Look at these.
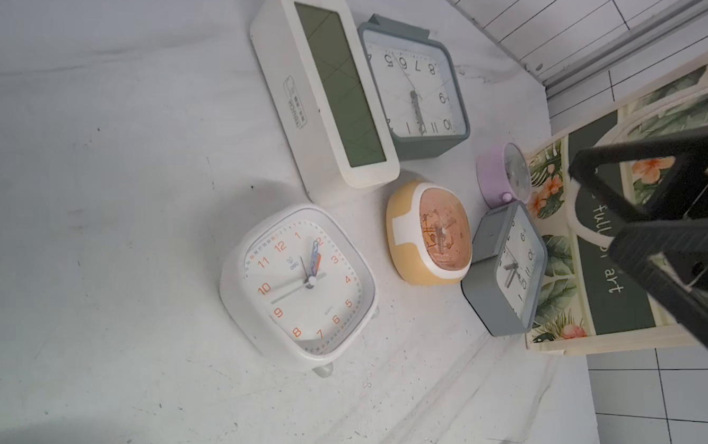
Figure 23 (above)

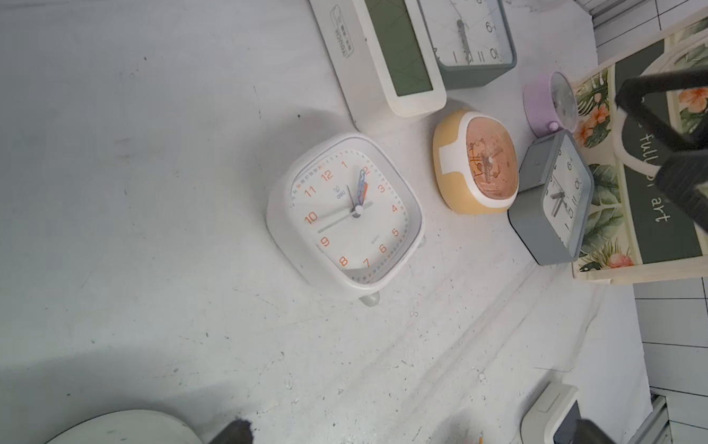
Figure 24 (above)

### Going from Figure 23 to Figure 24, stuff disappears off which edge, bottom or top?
top

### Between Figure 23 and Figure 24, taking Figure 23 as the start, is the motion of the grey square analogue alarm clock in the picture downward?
no

